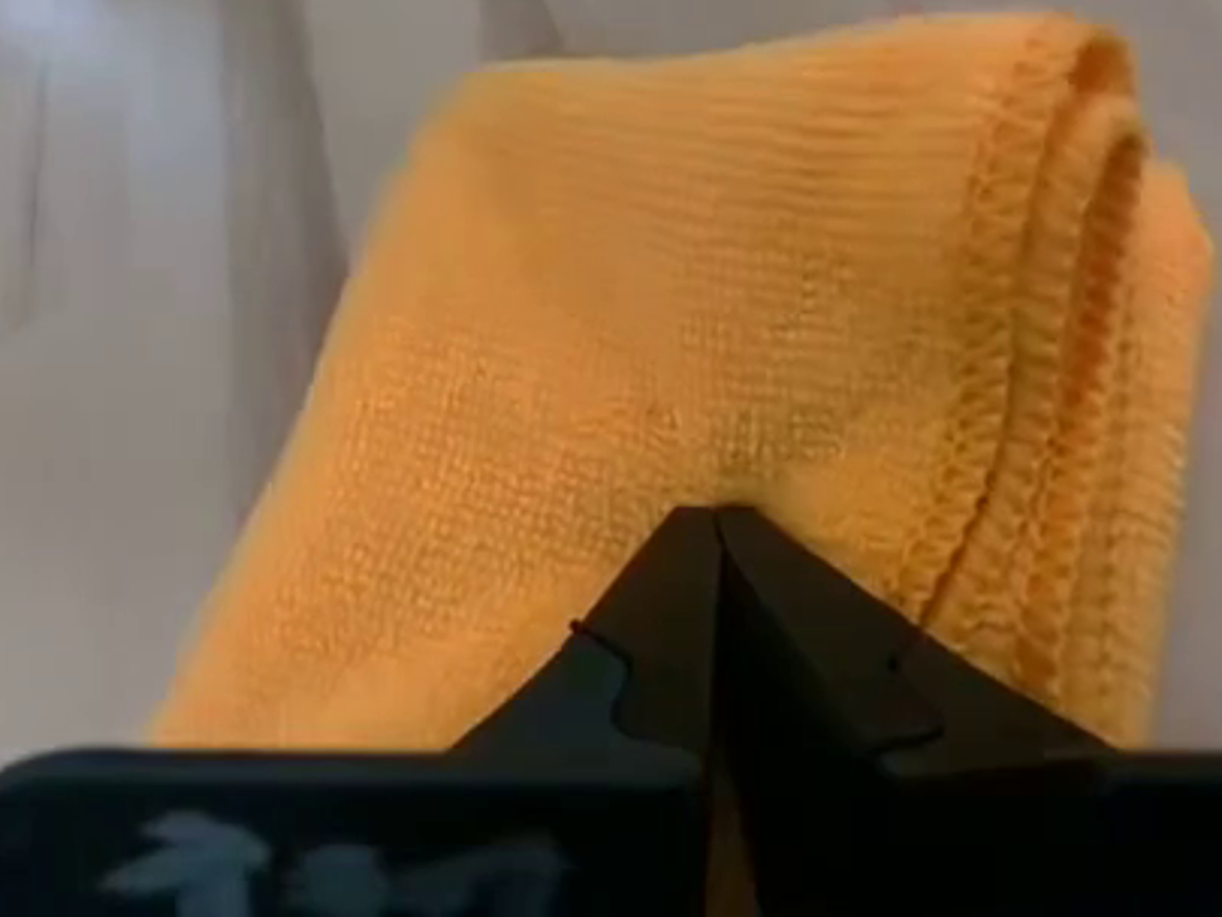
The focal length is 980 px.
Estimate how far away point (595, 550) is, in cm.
11.4
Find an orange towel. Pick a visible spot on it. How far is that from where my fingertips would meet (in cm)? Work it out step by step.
Where the fingertips would meet: pixel (707, 545), depth ≈ 10.9 cm
Orange towel: pixel (786, 279), depth ≈ 10.9 cm
Ahead = object depth - fingertip depth = 10.9 - 10.9 = 0.0 cm
Right of the fingertips ≈ 0.9 cm
Down from the fingertips ≈ -3.0 cm
Distance = √(ahead² + right² + down²) = √(0.0² + 0.9² + (-3.0)²) = 3.1 cm
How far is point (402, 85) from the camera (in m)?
0.168
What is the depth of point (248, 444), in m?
0.147
